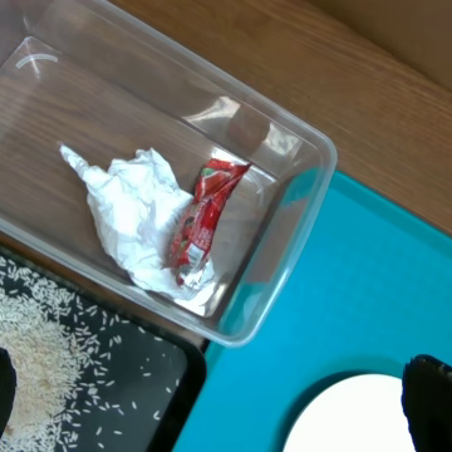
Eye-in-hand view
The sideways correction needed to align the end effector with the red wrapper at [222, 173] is 10 mm right.
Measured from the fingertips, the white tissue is 264 mm away.
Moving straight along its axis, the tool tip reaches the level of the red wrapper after 304 mm.
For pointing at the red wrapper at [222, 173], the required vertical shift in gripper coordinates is down.
